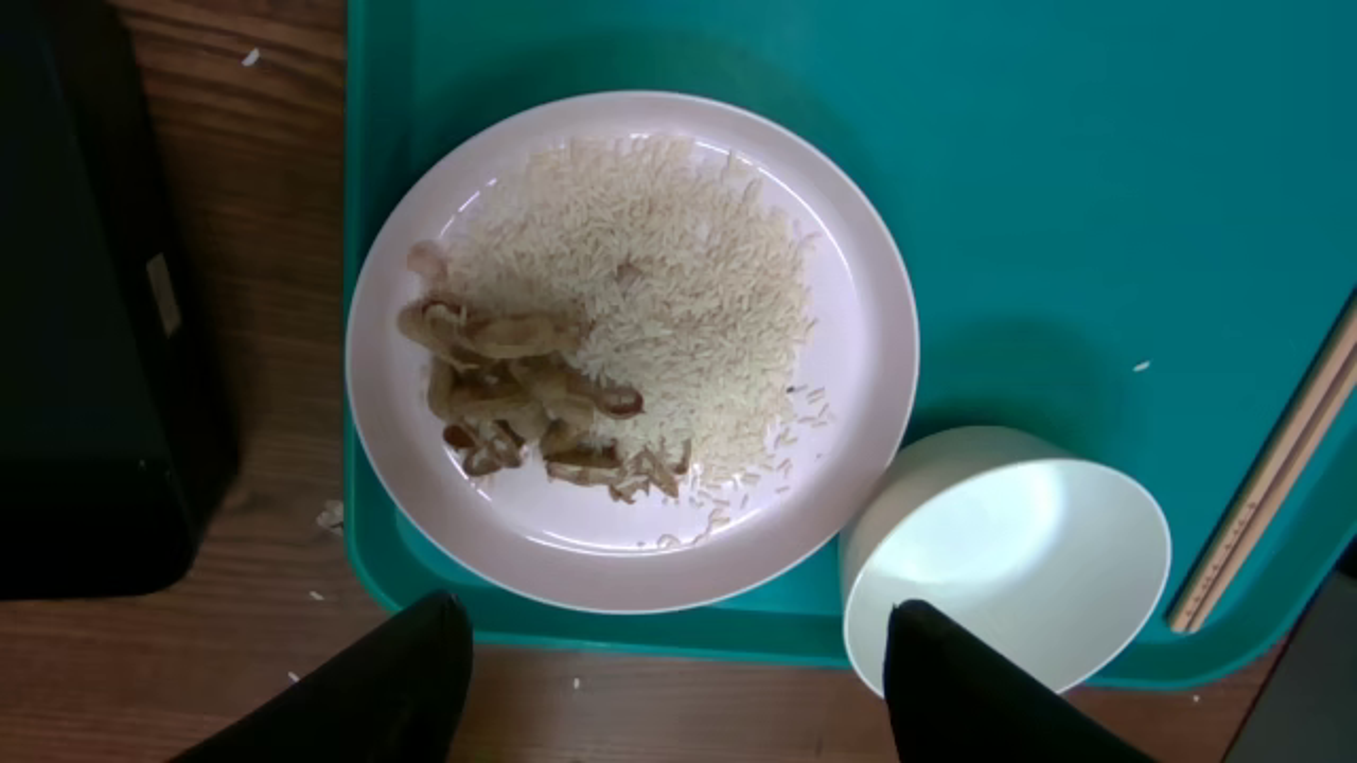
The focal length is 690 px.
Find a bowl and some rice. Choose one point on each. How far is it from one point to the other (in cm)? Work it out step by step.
Bowl: at (1010, 533), depth ≈ 28.8 cm
Rice: at (624, 236), depth ≈ 21.4 cm
Difference across the image ≈ 19.0 cm
Depth difference = 28.8 − 21.4 = 7.4 cm
Total distance = √(difference across the image² + depth difference²) = √(19.0² + 7.4²) = 20.4 cm
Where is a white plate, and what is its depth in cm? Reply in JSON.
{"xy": [596, 554], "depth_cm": 26.7}
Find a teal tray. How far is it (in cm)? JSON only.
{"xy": [1095, 149], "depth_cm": 22.8}
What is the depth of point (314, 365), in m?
0.235
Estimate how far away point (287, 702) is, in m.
0.062
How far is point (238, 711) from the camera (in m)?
0.296
